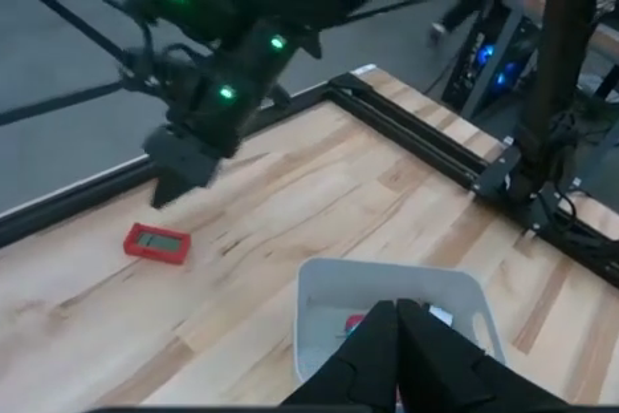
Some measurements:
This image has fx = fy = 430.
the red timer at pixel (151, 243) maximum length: 7 cm
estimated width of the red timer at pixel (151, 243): 4 cm
